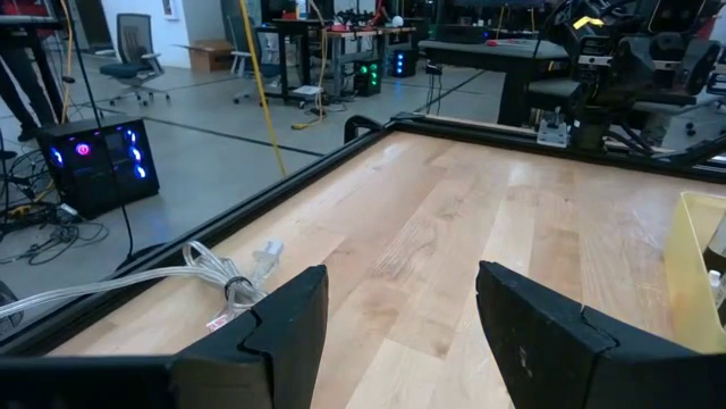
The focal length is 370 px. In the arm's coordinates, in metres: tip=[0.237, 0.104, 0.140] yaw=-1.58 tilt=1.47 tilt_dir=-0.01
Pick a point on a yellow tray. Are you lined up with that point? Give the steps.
Yellow tray: at (699, 334)
Spot straight below the gripper: below the picture
Error right in the picture ≈ 0.221 m
Error up in the picture ≈ 0.098 m
Picture right, in the arm's axes = (cos(yaw), sin(yaw)) = (cos(-1.58), sin(-1.58)) = (-0.009, -1.000)
Picture up, in the arm's axes = (-sin(yaw), cos(yaw)) = (1.000, -0.009)
Move = error right * picture right + error up * picture up = 0.221 * (-0.009, -1.000) + 0.098 * (1.000, -0.009) = (0.096, -0.222) m
Goal = tip + move = (0.237, 0.104) + (0.096, -0.222) = (0.333, -0.118) m
Length of the move = sqrt(0.096^2 + (-0.222)^2) = 0.242 m
Lined up (within 0.02 m)? 0.242 >= 0.02, so no
